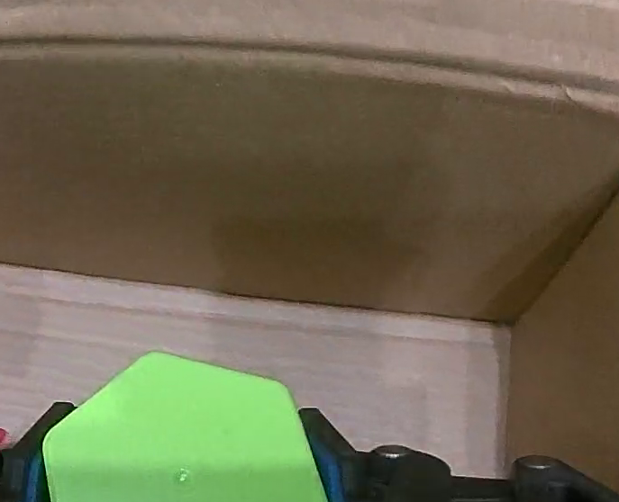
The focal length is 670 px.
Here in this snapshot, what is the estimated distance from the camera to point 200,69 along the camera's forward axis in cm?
11.5

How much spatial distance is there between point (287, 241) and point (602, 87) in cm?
8.3

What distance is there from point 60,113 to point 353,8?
0.063 meters

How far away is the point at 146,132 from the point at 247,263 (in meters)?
0.051

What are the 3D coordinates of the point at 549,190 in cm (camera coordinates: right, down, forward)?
(5.1, -1.3, 13.5)

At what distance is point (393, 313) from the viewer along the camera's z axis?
0.186 meters

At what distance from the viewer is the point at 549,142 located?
0.403 feet

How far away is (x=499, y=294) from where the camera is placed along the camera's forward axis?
0.566 ft

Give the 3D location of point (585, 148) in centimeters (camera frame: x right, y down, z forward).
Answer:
(5.5, -2.0, 12.3)

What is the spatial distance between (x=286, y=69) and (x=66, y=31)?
0.131 feet

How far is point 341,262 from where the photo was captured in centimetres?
16.7

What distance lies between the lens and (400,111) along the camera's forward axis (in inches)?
4.76

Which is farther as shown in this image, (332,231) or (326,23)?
(332,231)

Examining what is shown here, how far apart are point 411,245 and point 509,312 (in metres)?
0.042

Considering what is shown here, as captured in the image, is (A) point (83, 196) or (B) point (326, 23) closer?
(B) point (326, 23)

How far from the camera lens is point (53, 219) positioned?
0.160 m

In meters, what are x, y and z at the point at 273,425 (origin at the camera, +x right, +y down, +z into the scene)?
(-0.006, 0.030, 0.113)

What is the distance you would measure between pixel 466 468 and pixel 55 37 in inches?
5.54

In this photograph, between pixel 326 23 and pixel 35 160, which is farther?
pixel 35 160

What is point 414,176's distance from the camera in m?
0.136

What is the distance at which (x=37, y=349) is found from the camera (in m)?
0.176
